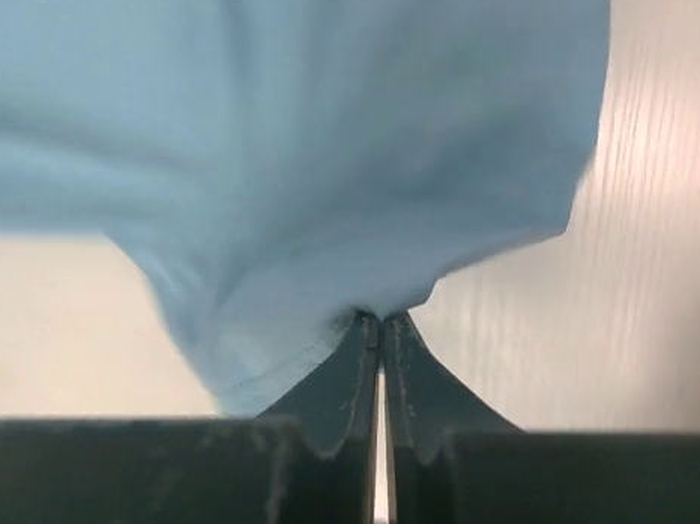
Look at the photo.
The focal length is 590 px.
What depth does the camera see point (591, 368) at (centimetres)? 23.5
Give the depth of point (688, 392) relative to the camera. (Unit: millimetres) 227
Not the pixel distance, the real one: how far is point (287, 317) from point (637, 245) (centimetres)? 14.6
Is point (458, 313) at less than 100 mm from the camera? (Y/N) N.
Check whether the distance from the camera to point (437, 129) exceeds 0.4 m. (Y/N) N.
